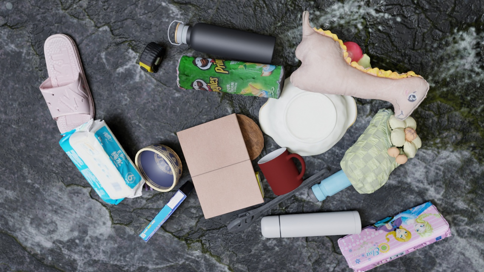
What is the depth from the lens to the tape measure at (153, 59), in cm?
76.0
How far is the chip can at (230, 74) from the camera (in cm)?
73.7
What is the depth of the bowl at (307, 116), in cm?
75.8
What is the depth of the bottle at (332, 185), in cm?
79.1
